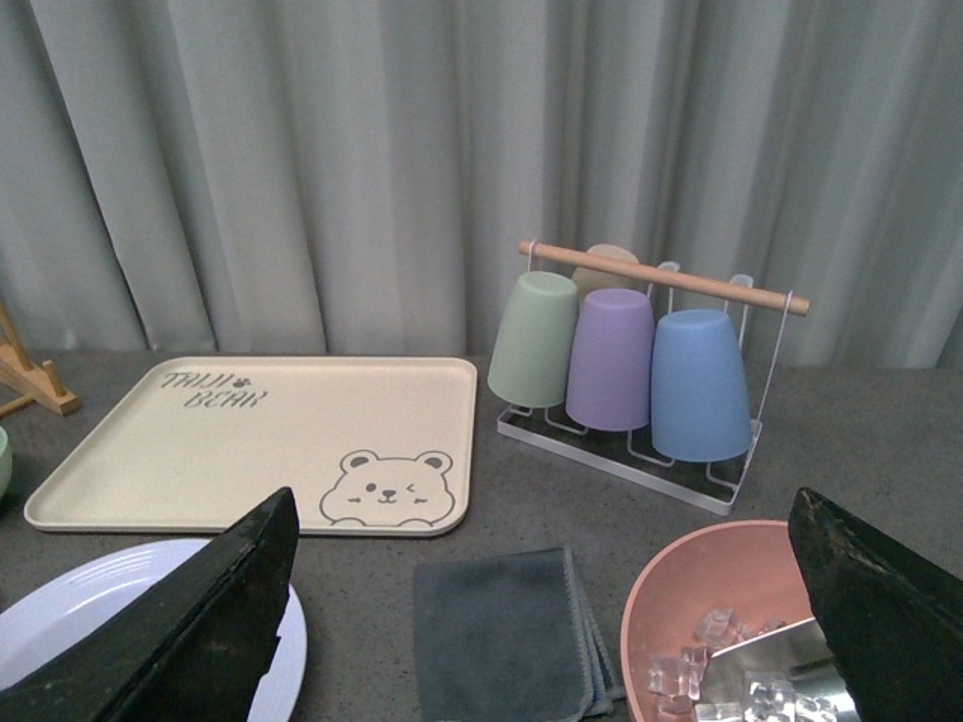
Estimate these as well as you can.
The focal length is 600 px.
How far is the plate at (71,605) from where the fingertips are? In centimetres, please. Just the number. 44.5
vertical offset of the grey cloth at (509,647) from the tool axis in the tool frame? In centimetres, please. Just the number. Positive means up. -28.7
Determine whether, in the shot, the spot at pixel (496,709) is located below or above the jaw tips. below
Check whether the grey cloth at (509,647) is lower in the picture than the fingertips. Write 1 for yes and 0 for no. 1
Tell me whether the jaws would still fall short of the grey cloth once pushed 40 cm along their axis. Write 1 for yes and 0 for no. 0
